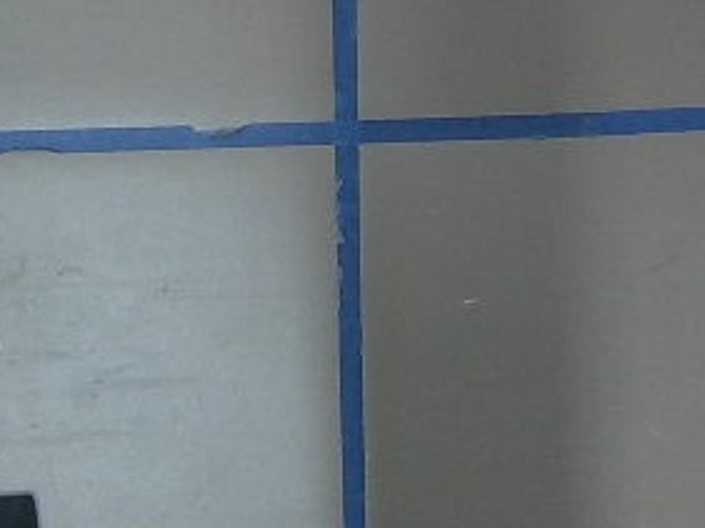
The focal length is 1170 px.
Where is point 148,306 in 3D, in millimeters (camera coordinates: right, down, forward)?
(-87, 18, 495)

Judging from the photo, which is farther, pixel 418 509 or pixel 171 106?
pixel 418 509

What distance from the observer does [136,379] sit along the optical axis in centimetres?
50.1

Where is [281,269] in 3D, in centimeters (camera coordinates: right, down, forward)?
(-3.0, 0.2, 49.4)

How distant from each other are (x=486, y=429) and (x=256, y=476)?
0.10m

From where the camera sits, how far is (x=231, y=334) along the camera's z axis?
1.636ft

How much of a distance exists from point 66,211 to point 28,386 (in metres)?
0.08

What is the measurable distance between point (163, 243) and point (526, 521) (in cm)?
20.0

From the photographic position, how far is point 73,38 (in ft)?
1.55

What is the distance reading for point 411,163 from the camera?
1.602 feet

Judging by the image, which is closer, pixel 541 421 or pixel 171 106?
pixel 171 106

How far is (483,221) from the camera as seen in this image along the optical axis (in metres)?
0.49

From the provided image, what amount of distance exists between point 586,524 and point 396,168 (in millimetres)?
179

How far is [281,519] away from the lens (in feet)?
1.69

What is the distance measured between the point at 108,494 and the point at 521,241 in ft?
0.69

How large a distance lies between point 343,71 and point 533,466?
0.625ft

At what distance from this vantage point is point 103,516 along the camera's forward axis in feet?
1.68

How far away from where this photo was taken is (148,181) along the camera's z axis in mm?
485

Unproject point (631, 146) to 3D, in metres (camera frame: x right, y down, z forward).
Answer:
(0.116, -0.049, 0.491)

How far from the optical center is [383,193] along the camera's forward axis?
490 millimetres
